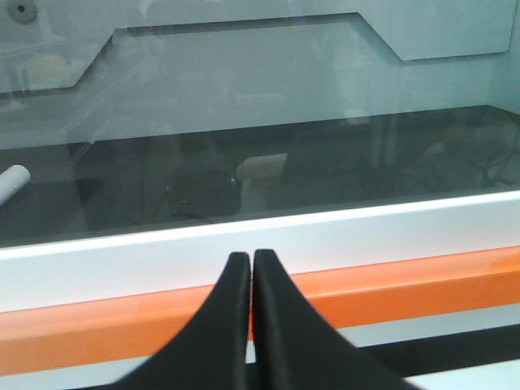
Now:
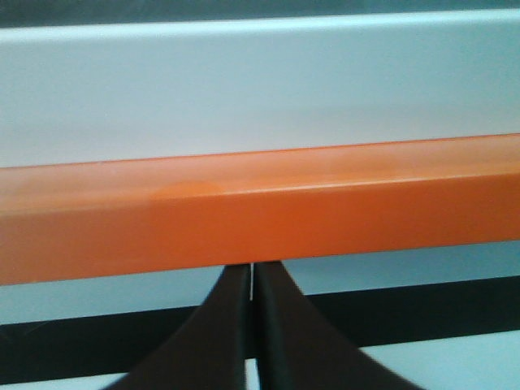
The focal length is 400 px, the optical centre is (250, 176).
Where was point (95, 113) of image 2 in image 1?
[172, 262]
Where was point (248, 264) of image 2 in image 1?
moved
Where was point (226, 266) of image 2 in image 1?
on the gripper
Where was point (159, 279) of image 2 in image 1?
hidden
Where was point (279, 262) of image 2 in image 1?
on the gripper
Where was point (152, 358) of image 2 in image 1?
on the gripper
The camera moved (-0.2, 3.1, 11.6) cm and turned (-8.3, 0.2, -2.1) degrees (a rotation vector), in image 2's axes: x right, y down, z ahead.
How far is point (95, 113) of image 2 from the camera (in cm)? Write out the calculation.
In image 1: (172, 262)
Lens distortion: small
Without the rotation = (172, 262) rotated by (8.3, -0.2, 2.1) degrees = (170, 200)
Disparity in y = 200 - 113 = 87 px
Pixels from centre = 200 - 176 = 24 px
Depth = (focal length * move down - pixels from centre * move ahead) / disparity = (400 * 3.1 - 24 * 11.6) / 87 = (1240 - 278.4) / 87 = 961.6 / 87 = 11.1 cm
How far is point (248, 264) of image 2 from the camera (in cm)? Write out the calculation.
In image 1: it moved, so can't triangulate
Depth by eye ~ 10.4 cm
